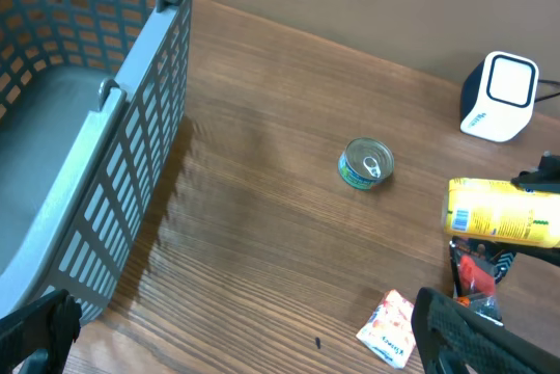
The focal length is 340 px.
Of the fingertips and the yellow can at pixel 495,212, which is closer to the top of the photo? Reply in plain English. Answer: The yellow can at pixel 495,212 is nearer the top of the photo than the fingertips.
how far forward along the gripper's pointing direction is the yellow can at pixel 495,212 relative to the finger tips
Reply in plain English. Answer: The axial distance from the jaws to the yellow can at pixel 495,212 is 18.2 cm.
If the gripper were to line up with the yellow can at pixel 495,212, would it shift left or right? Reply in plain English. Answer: The yellow can at pixel 495,212 lies to the gripper's right.
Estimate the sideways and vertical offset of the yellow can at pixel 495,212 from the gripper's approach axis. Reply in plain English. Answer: In the gripper's own frame, pointing the fingers straight at the yellow can at pixel 495,212 calls for a shift of 21.9 cm right and 7.6 cm down.
